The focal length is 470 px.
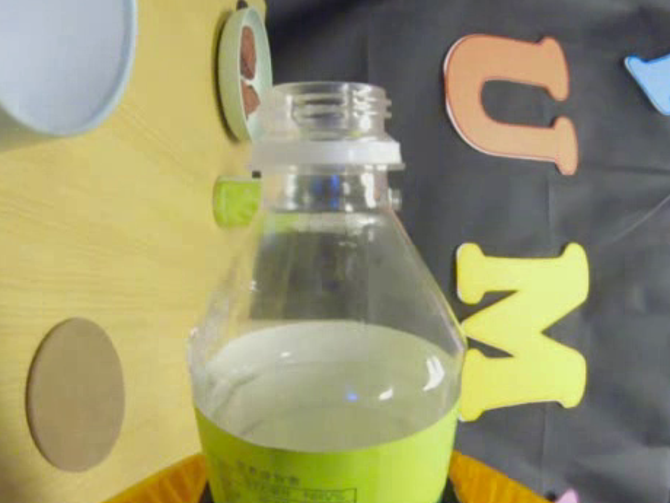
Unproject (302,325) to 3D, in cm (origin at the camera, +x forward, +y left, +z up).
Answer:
(8.9, 0.6, -1.6)

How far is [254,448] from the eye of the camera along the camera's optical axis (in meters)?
0.09

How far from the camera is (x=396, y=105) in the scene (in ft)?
2.52

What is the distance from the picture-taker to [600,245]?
77.1 centimetres

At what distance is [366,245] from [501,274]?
723mm

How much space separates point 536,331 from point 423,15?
2.297 feet

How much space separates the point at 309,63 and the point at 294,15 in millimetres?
133

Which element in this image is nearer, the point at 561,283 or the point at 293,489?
the point at 293,489

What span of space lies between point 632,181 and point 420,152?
17.52 inches

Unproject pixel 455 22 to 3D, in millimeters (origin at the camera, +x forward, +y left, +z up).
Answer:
(780, -229, 506)

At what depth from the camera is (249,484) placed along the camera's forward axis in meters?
0.09

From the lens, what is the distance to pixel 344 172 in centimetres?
9.6

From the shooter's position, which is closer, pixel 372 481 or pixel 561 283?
pixel 372 481

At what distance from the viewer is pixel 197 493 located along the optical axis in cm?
10.7

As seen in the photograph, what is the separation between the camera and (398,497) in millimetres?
89

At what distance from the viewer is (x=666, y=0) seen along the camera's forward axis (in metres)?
0.81

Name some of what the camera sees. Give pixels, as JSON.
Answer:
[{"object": "round brown coaster", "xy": [75, 392]}, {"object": "clear plastic bottle", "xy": [322, 417]}]
